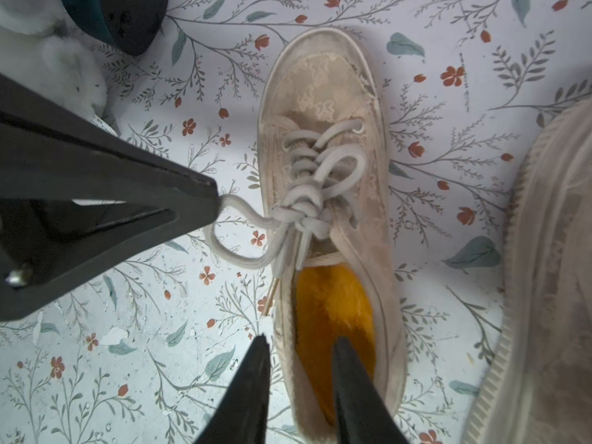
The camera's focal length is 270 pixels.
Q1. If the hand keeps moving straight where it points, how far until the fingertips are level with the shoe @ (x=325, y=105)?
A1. The forward offset of the shoe @ (x=325, y=105) from the gripper's fingertips along the gripper's pointing direction is 13.1 cm.

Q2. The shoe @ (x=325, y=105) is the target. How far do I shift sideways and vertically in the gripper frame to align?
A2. The sideways and vertical offset from the gripper's axis to the shoe @ (x=325, y=105) is 1.5 cm to the right and 6.1 cm up.

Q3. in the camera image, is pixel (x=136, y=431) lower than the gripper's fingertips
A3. Yes.

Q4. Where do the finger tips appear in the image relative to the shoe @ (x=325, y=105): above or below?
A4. In the image, the finger tips are below the shoe @ (x=325, y=105).

